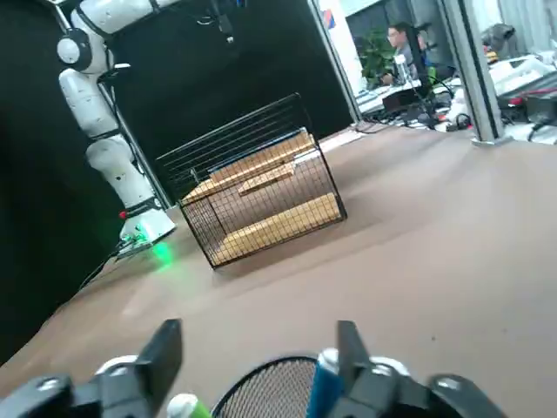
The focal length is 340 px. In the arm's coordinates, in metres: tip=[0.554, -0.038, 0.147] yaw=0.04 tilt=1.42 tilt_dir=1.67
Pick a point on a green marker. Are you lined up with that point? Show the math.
Green marker: pixel (184, 405)
Where the gripper would land if lowered vertically: (303, 406)
Gap right in the picture ≈ -0.063 m
Gap up in the picture ≈ 0.012 m
Picture right, in the arm's axes = (cos(yaw), sin(yaw)) = (cos(0.04), sin(0.04)) = (0.999, 0.040)
Picture up, in the arm's axes = (-sin(yaw), cos(yaw)) = (-0.040, 0.999)
Move = gap right × picture right + gap up × picture up = -0.063 × (0.999, 0.040) + 0.012 × (-0.040, 0.999) = (-0.063, 0.009) m
New position = tip + move = (0.554, -0.038) + (-0.063, 0.009) = (0.491, -0.029) m
Length of the move = √((-0.063)² + 0.009²) = 0.064 m
Lined up (within 0.02 m)? 0.064 ≥ 0.02, so no
